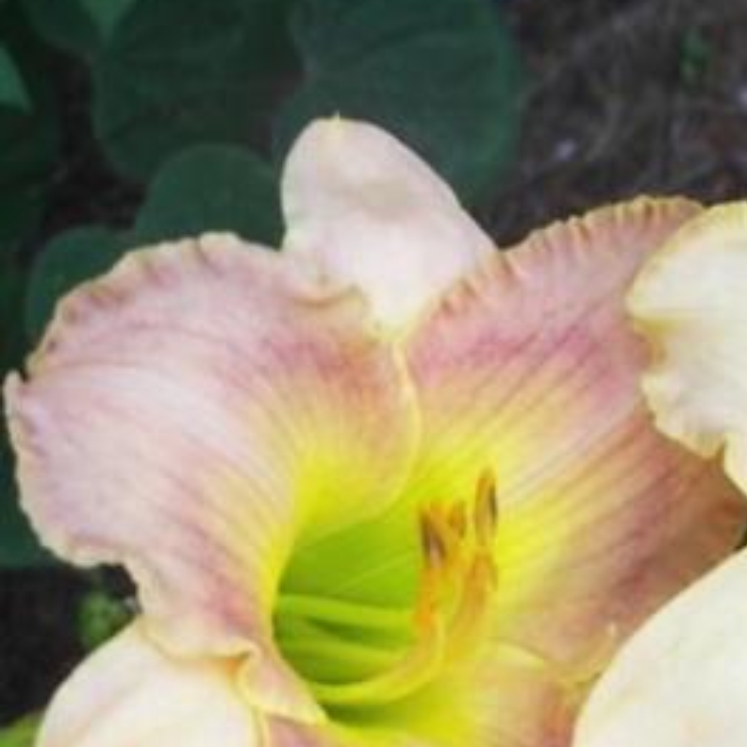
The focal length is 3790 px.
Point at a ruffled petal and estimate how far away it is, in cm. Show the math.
Pixel: (567, 439)
Edge pixels: (533, 236), (606, 655)
Span in the image = √((606 − 533)² + (655 − 236)²) = 425 px
True span ≈ 5.3 cm
Distance = focal length × true span ÷ span in the image = 3790 × 5.3 ÷ 425 = 47.3 cm
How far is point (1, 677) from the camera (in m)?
0.876
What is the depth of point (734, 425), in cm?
45.4
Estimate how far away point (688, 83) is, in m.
0.972
